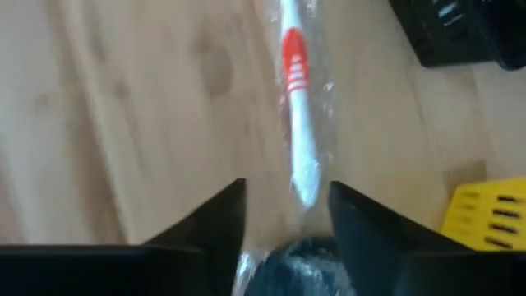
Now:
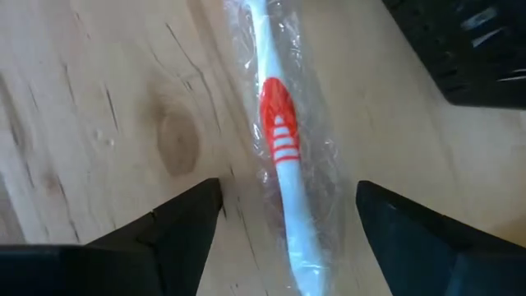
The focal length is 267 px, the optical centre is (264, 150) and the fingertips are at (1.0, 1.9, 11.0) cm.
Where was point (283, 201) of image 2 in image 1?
[292, 120]
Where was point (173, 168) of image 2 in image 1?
[211, 89]
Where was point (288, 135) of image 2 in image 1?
[301, 70]
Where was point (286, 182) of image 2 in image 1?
[296, 105]
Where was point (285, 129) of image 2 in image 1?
[299, 66]
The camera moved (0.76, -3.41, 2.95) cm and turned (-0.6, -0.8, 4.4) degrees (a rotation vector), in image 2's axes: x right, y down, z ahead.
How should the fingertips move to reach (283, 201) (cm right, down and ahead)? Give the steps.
Match in image 1: (292, 120)
Lens distortion: small
With the camera's turn undone = (292, 120) rotated by (0.6, 0.8, -4.4) degrees = (293, 115)
Parallax in y = 115 - 201 = -86 px
Pixels from centre = 115 - 150 = -35 px
Depth = (focal length * move down - pixels from centre * move ahead) / parallax = (267 * (-3.41) - (-35) * 2.95) / (-86) = (-910.47 - (-103.25)) / (-86) = -807.22 / (-86) = 9.4 cm
Right of the camera = (x - centre x) * depth / focal length = (283 - 264) * 9.4 / 267 = 0.7 cm
Down from the camera = (y - centre y) * depth / focal length = (201 - 150) * 9.4 / 267 = 1.8 cm
From the fingertips = (right, down, depth) - fingertips = (0.7, 1.8, 9.4) - (1.0, 1.9, 11.0) = (-0.3, -0.1, -1.6) cm
Between the fingers? yes
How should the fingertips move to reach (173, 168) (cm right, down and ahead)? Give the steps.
Match in image 1: (211, 89)
Lens distortion: small
With the camera's turn undone = (211, 89) rotated by (0.6, 0.8, -4.4) degrees = (210, 90)
Parallax in y = 90 - 168 = -78 px
Pixels from centre = 90 - 150 = -60 px
Depth = (focal length * move down - pixels from centre * move ahead) / parallax = (267 * (-3.41) - (-60) * 2.95) / (-78) = (-910.47 - (-177)) / (-78) = -733.47 / (-78) = 9.4 cm
Right of the camera = (x - centre x) * depth / focal length = (173 - 264) * 9.4 / 267 = -3.2 cm
Down from the camera = (y - centre y) * depth / focal length = (168 - 150) * 9.4 / 267 = 0.6 cm
From the fingertips = (right, down, depth) - fingertips = (-3.2, 0.6, 9.4) - (1.0, 1.9, 11.0) = (-4.2, -1.3, -1.6) cm
Between the fingers? maybe
